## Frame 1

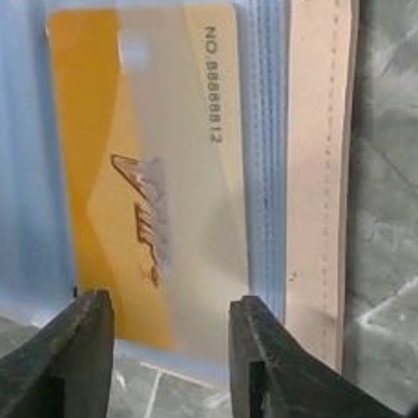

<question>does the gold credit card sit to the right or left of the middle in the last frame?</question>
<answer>Left.</answer>
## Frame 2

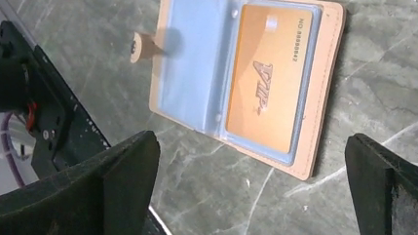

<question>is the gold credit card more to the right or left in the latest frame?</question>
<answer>Right.</answer>
